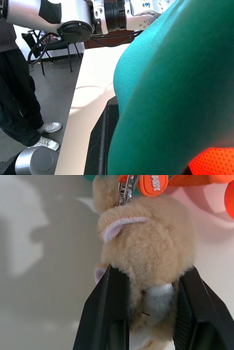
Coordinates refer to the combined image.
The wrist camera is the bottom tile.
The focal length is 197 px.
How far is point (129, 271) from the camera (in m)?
0.072
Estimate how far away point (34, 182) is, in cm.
14.0
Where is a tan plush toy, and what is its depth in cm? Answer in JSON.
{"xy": [146, 248], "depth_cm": 7.0}
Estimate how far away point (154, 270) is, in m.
0.070
